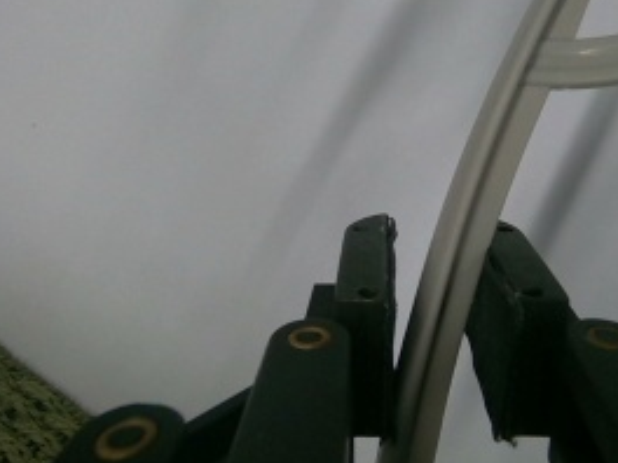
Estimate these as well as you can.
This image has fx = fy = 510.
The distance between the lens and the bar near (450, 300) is 8.2 centimetres.
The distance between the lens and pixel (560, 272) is 16.8 centimetres.
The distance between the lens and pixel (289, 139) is 20.6 centimetres.
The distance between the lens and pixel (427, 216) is 18.5 centimetres.
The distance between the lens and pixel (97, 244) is 22.6 centimetres.
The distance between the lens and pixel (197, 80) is 22.2 centimetres.
